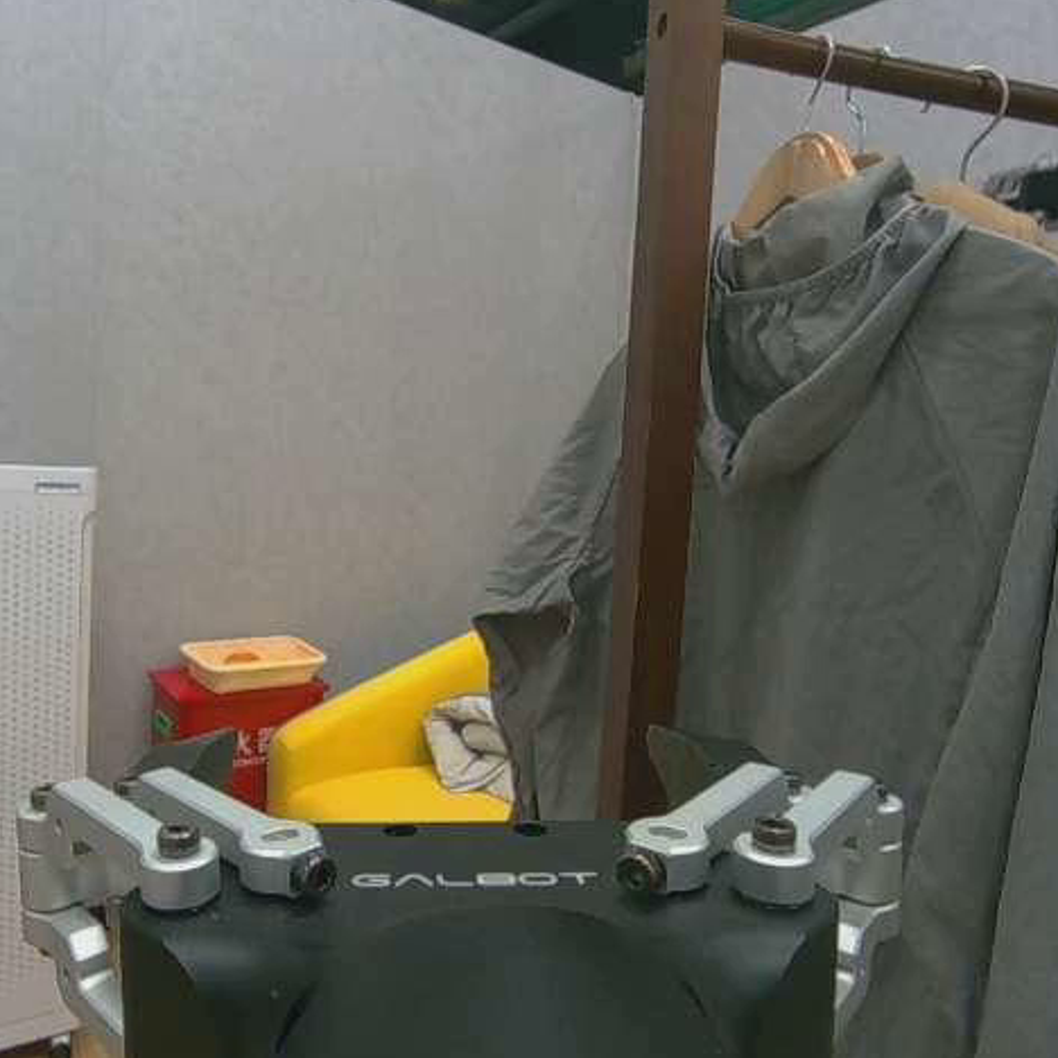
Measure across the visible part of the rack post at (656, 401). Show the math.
True size ≈ 4.5 cm
Edges: (628, 399), (698, 404)
Size in pixels = √((698 - 628)² + (404 - 399)²) = 70 px
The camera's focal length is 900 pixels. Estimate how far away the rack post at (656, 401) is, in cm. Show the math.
Depth = focal length · true size / size in pixels = 900 · 4.5 / 70 = 57.9 cm
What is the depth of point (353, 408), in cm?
218.8
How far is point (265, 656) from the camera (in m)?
2.01
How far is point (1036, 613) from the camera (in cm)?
46.8
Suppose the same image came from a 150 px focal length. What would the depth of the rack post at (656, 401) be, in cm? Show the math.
Depth = focal length · true size / size in pixels = 150 · 4.5 / 70 = 9.6 cm
